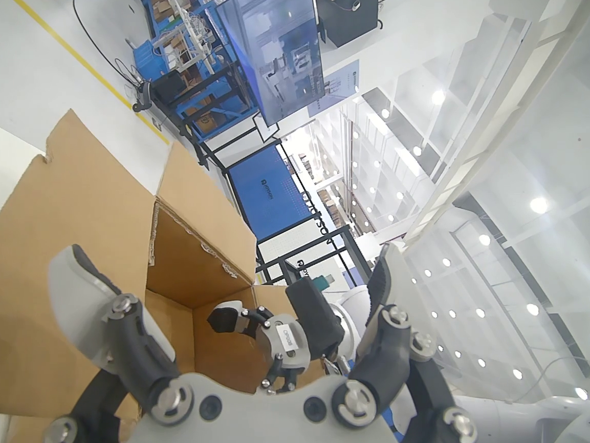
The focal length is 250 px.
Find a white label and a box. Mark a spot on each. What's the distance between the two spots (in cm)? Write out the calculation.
White label: at (284, 331), depth ≈ 31.3 cm
Box: at (179, 248), depth ≈ 38.2 cm
Difference across the image ≈ 18.9 cm
Depth difference = 38.2 - 31.3 = 6.9 cm
Distance = √(difference across the image² + depth difference²) = √(18.9² + 6.9²) = 20.1 cm
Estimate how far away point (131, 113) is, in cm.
203.6
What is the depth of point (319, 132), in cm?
650.3
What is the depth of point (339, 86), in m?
3.438
